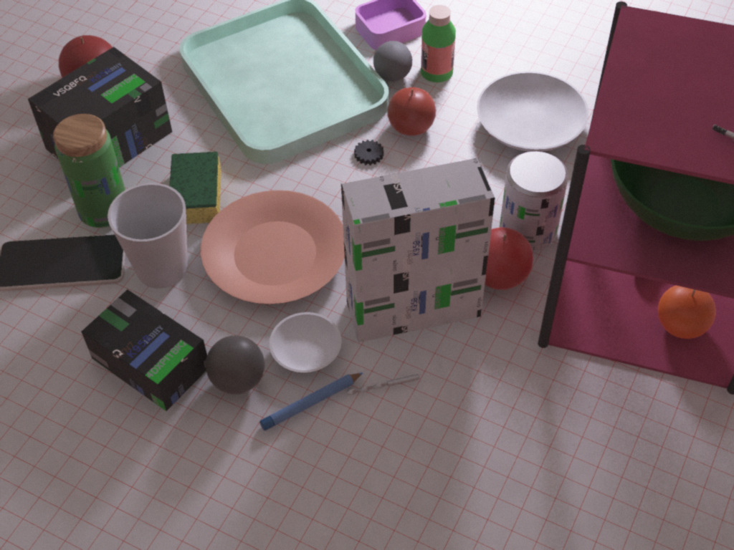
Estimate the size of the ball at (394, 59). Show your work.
Physical size ≈ 5.5 cm
Edges: (379, 75), (407, 47)
Size in the image = √((407 − 379)² + (75 − 47)²) = 40 px
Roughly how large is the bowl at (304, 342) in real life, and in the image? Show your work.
Physical size ≈ 8.4 cm
Edges: (269, 342), (341, 342)
Size in the image = 341 − 269 = 72 px
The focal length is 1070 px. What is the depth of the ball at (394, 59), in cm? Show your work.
Distance from the camera = focal length × physical size ÷ size in the image = 1070 × 5.5 ÷ 40 = 147.1 cm
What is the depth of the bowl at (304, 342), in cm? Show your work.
Distance from the camera = focal length × physical size ÷ size in the image = 1070 × 8.4 ÷ 72 = 124.8 cm
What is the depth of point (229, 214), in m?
1.367
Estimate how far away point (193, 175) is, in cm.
138.1
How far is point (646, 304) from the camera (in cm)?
128.7
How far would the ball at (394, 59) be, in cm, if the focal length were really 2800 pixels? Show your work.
Distance from the camera = focal length × physical size ÷ size in the image = 2800 × 5.5 ÷ 40 = 385.0 cm
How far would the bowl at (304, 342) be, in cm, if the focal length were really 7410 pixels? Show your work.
Distance from the camera = focal length × physical size ÷ size in the image = 7410 × 8.4 ÷ 72 = 864.5 cm
